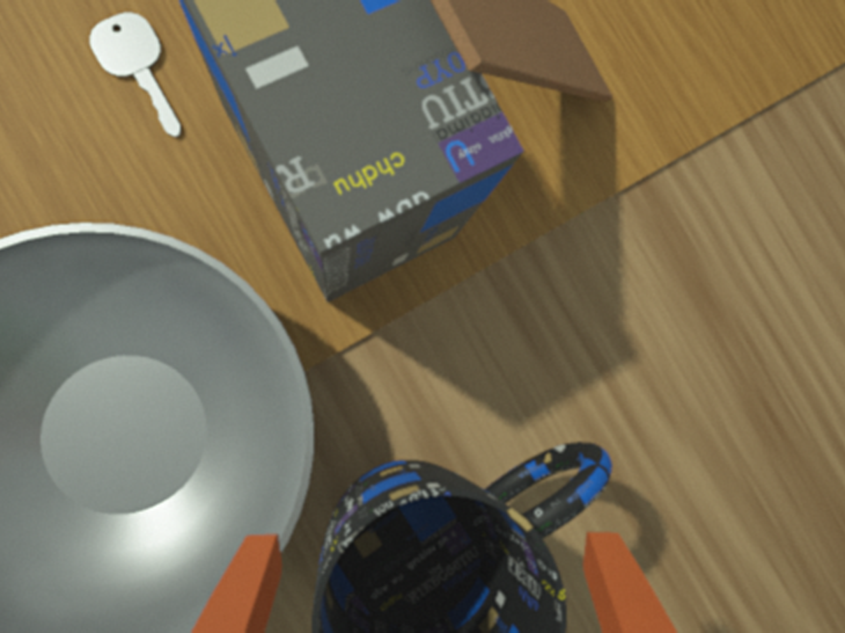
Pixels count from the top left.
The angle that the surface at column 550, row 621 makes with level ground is 90 degrees.
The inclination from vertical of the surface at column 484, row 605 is 2 degrees.
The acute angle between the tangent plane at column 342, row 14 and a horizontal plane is 0 degrees.
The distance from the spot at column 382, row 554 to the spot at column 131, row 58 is 23.2 cm.
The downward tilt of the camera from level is 80 degrees.
